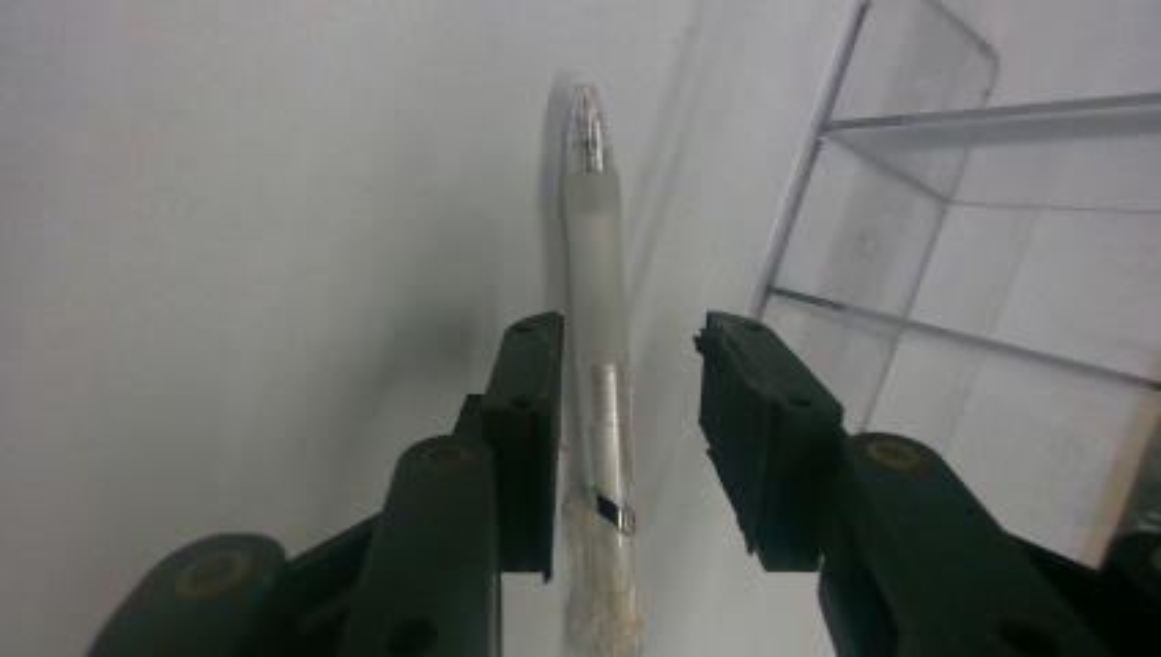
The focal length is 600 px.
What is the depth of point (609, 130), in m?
0.122
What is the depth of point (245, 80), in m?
0.093
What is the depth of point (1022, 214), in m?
0.189
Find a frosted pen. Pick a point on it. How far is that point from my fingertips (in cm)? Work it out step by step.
Where the fingertips would meet: at (626, 362), depth ≈ 11.2 cm
Frosted pen: at (606, 622), depth ≈ 14.3 cm
Ahead = object depth - fingertip depth = 14.3 - 11.2 = 3.1 cm
Right of the fingertips ≈ -0.2 cm
Down from the fingertips ≈ 6.5 cm
Total distance = √(ahead² + right² + down²) = √(3.1² + (-0.2)² + 6.5²) = 7.2 cm
